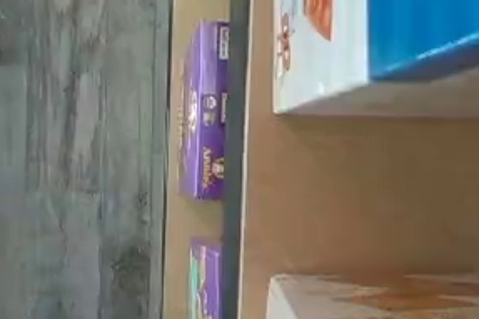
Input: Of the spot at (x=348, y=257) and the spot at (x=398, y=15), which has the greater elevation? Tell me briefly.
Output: Of the spot at (x=348, y=257) and the spot at (x=398, y=15), the spot at (x=398, y=15) is higher.
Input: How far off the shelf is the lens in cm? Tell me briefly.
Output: The camera is 32.8cm above the shelf.
